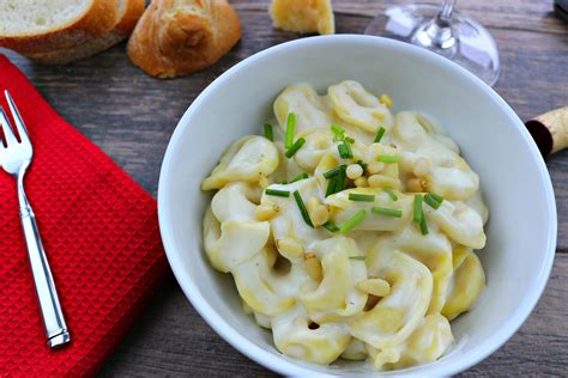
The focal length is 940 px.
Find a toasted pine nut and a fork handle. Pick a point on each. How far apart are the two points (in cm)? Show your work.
Toasted pine nut: at (374, 287), depth ≈ 37.4 cm
Fork handle: at (43, 278), depth ≈ 41.8 cm
Offset across the image ≈ 14.3 cm
Depth offset = 41.8 - 37.4 = 4.4 cm
Straight-line distance = √(offset across the image² + depth offset²) = √(14.3² + 4.4²) = 15.0 cm
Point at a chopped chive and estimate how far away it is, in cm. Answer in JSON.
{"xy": [302, 208], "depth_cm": 39.0}
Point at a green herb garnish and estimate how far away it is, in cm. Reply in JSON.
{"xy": [290, 129], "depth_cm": 42.4}
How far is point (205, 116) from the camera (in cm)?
42.2
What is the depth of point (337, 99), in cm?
43.6
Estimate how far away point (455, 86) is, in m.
0.438
